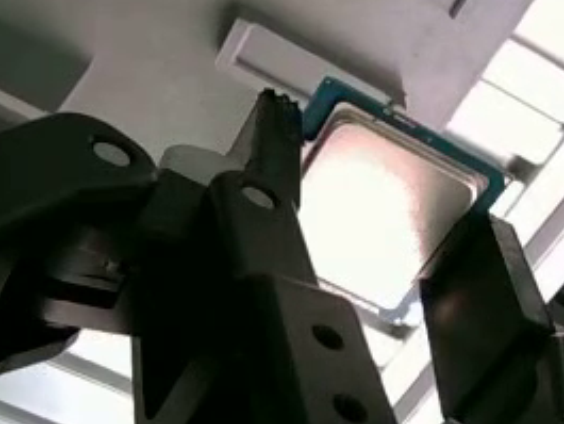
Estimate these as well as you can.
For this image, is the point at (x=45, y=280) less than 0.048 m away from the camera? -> no
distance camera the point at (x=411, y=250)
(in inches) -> ~6.2 in
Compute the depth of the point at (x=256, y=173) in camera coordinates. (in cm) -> ~12.4 cm
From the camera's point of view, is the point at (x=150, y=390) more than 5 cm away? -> yes
